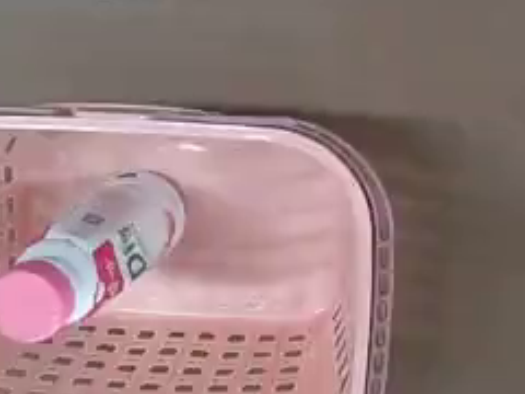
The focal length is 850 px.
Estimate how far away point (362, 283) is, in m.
0.451
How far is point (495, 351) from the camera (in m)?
0.640
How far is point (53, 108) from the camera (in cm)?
45.6
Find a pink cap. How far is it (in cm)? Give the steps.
Position in the image: (29, 298)
Edges: (10, 269), (53, 333)
Apparent size = sqrt((53 - 10)**2 + (333 - 269)**2) = 77 px
True size ~ 3.8 cm
Depth = focal length * true size / apparent size = 850 * 3.8 / 77 = 41.9 cm
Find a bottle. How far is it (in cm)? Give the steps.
Position in the image: (127, 226)
Edges: (57, 220), (115, 294)
Apparent size = sqrt((115 - 57)**2 + (294 - 220)**2) = 94 px
True size ~ 5.3 cm
Depth = focal length * true size / apparent size = 850 * 5.3 / 94 = 47.9 cm
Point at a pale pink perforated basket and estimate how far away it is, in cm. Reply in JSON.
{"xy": [243, 353], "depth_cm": 59.2}
